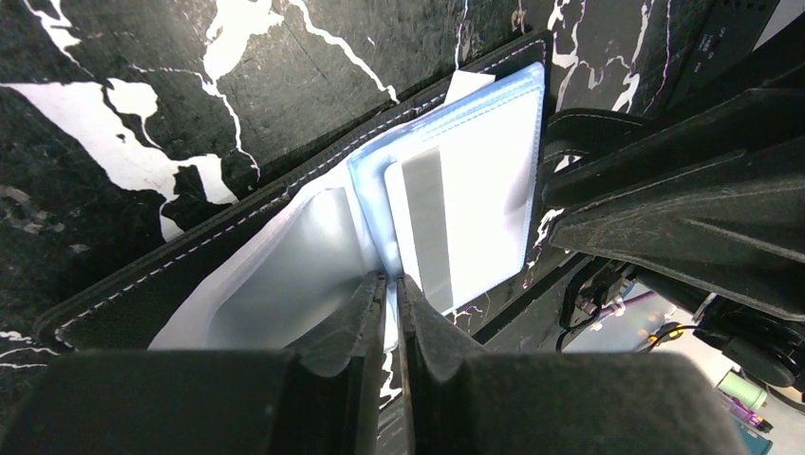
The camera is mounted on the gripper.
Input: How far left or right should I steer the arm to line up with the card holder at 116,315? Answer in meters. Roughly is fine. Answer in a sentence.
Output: I need to move sideways to line up with the card holder at 116,315, and the move is 0.06 m left.
